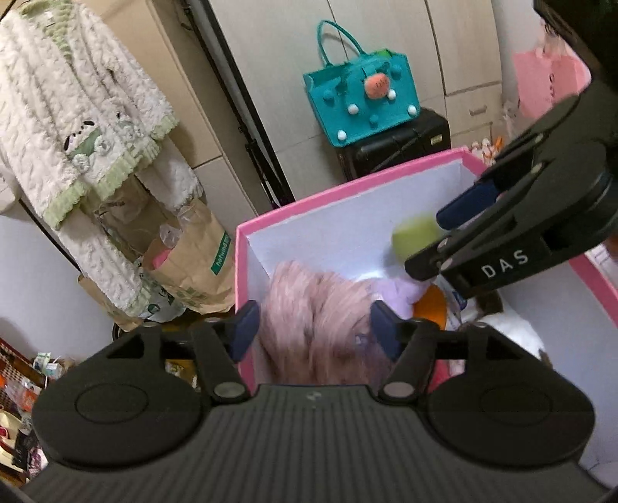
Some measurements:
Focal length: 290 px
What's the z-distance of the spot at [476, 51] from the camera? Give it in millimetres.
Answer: 821 millimetres
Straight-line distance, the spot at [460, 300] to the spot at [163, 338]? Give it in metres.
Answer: 0.214 metres
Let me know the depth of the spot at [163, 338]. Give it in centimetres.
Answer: 8.3 centimetres
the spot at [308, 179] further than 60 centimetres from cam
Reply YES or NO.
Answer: YES
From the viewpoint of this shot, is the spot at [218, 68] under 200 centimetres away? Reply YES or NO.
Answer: YES
